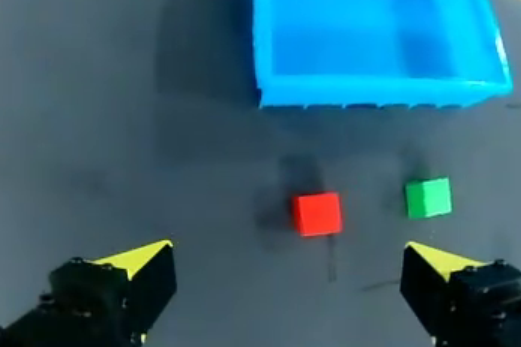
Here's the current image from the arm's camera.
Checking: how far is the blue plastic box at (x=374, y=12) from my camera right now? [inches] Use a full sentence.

The distance from the camera to the blue plastic box at (x=374, y=12) is 11.7 inches.

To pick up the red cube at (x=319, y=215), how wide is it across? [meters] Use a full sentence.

For the red cube at (x=319, y=215), the width is 0.033 meters.

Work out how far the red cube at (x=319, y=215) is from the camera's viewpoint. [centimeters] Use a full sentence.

Looking through the camera, the red cube at (x=319, y=215) is about 22.2 centimeters away.

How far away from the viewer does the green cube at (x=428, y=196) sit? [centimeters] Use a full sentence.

From the lens, the green cube at (x=428, y=196) is about 24.0 centimeters away.

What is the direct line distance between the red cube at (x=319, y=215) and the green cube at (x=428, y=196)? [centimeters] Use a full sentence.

The vector from the red cube at (x=319, y=215) to the green cube at (x=428, y=196) has a length of 9.6 centimeters.

